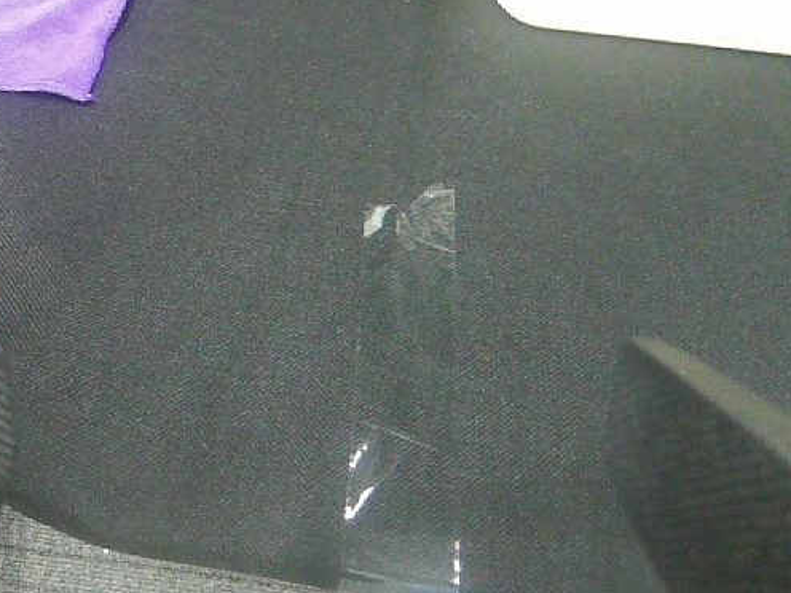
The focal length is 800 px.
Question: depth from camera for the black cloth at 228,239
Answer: 36.9 cm

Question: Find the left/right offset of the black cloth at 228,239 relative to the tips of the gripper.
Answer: 3.2 cm to the left

